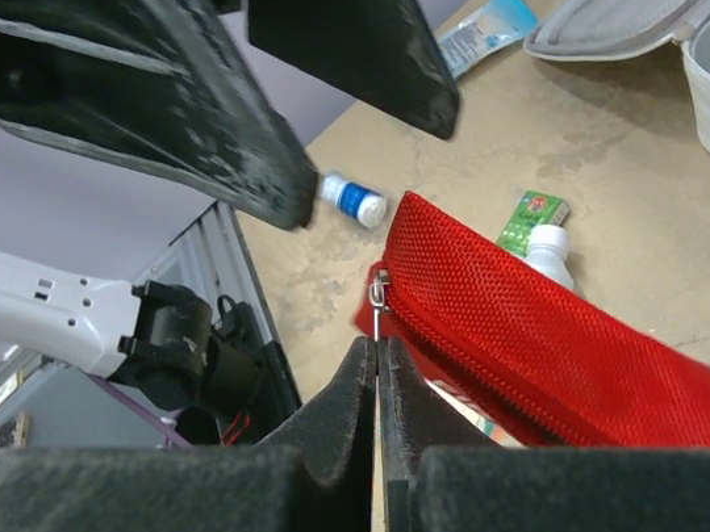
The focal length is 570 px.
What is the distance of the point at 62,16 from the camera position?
11.6 centimetres

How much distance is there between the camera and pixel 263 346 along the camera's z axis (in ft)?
1.88

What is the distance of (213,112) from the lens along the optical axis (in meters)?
0.10

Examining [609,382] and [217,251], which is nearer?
[609,382]

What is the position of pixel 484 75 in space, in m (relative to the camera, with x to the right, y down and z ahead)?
(0.132, -0.193, 0.579)

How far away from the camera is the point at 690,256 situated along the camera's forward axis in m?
0.37

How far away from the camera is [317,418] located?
0.09 meters

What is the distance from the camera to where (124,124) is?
4.91 inches

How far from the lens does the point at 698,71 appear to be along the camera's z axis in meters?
0.34

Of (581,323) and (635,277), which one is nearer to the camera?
(581,323)

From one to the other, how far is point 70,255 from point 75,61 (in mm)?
684

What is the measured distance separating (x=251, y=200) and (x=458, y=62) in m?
0.54

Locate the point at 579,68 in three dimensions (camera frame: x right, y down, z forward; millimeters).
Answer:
(203, -178, 511)

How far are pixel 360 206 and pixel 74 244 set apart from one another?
0.40 metres

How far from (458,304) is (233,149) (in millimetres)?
68

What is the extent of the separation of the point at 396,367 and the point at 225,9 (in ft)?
0.43

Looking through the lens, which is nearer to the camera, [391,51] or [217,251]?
[391,51]

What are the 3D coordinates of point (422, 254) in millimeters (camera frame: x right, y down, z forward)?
(17, -3, 146)

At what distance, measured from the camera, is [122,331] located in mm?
430

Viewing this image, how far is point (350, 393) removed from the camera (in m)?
0.10

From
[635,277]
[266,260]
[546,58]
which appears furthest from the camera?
[266,260]

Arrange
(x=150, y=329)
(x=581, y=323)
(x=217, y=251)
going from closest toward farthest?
(x=581, y=323) → (x=150, y=329) → (x=217, y=251)

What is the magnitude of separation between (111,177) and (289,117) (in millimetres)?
223
